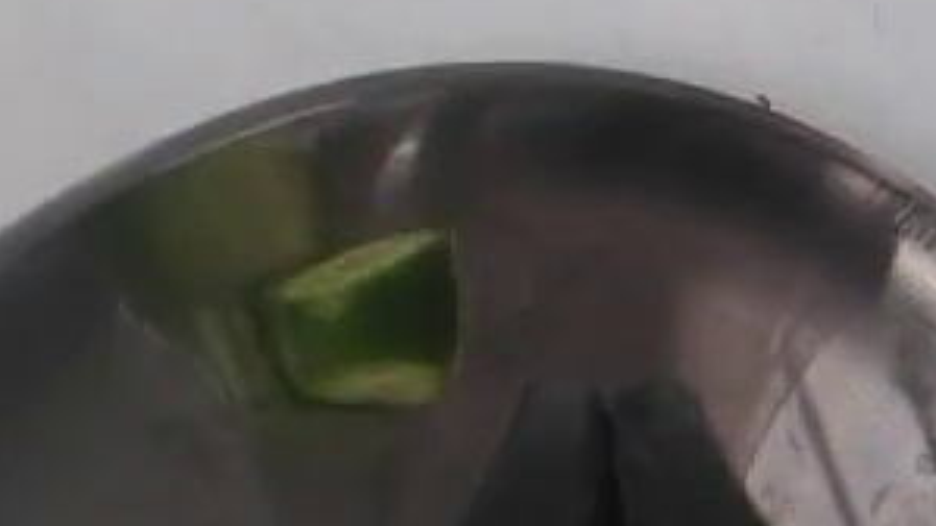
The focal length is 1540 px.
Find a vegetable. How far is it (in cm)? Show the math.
Pixel: (367, 317)
Edges: (273, 353), (455, 308)
Apparent size = sqrt((455 - 273)^2 + (353 - 308)^2) = 187 px
Physical size ≈ 2.9 cm
Depth = focal length * physical size / apparent size = 1540 * 2.9 / 187 = 23.9 cm
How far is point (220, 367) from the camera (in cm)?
21.4
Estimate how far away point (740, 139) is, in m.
0.26
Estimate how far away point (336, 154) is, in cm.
23.5
